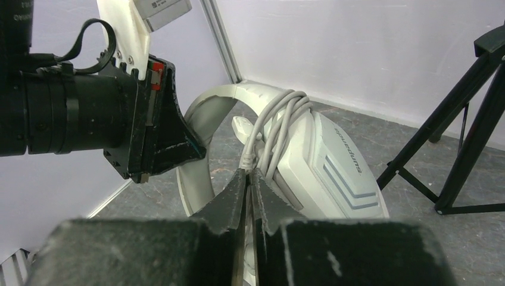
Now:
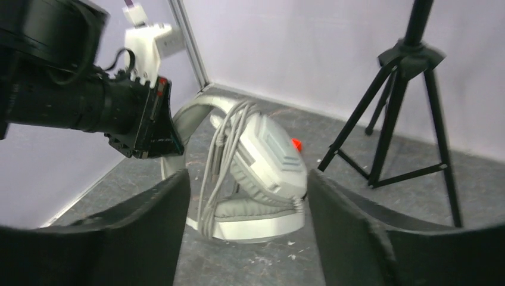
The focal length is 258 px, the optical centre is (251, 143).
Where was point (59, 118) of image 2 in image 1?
moved
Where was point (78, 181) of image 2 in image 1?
[107, 184]
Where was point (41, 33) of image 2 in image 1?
moved
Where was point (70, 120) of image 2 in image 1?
moved
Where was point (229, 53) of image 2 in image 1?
[263, 46]
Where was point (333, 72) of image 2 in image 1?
[388, 64]
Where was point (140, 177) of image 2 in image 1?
[166, 184]
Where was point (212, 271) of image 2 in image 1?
out of view
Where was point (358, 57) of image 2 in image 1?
[424, 45]
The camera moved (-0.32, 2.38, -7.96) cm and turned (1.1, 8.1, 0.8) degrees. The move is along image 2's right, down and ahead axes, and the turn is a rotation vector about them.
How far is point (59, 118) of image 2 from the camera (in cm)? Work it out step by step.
In image 1: it moved, so can't triangulate
Estimated depth ≈ 22.9 cm
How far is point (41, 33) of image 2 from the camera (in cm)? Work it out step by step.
In image 1: it moved, so can't triangulate
Estimated depth ≈ 18.9 cm
